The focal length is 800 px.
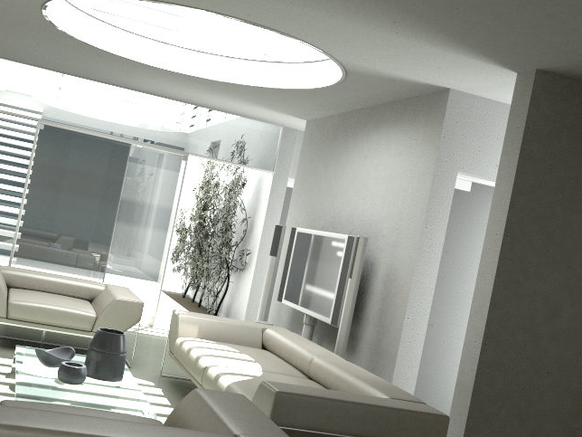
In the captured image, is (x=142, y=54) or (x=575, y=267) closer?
(x=575, y=267)

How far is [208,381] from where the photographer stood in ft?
16.9

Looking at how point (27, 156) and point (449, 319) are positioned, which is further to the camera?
point (27, 156)

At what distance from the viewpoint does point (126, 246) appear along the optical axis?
9335 millimetres

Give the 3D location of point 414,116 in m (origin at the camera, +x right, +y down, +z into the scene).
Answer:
(1.01, -0.84, 6.67)

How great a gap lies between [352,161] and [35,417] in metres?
5.42

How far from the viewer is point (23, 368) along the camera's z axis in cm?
496

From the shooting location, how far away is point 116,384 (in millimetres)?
5063

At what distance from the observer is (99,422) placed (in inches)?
107

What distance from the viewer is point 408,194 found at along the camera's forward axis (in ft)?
21.3

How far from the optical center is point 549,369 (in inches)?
210

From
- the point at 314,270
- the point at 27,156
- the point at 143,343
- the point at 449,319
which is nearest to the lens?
the point at 449,319

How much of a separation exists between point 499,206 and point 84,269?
544 cm

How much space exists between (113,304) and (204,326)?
0.82 metres

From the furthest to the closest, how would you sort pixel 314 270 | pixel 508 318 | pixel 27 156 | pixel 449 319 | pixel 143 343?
pixel 27 156 > pixel 143 343 > pixel 314 270 > pixel 449 319 > pixel 508 318

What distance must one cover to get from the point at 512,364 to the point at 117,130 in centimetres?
566

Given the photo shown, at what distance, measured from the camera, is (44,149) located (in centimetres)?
898

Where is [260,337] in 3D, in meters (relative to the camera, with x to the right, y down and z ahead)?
(-0.25, 0.98, 6.60)

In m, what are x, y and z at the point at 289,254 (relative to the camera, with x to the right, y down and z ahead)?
(-0.02, 0.37, 8.13)

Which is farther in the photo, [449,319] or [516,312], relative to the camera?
[449,319]

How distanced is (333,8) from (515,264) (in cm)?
199

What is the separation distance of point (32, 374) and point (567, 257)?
138 inches

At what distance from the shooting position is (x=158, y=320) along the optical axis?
10.1m
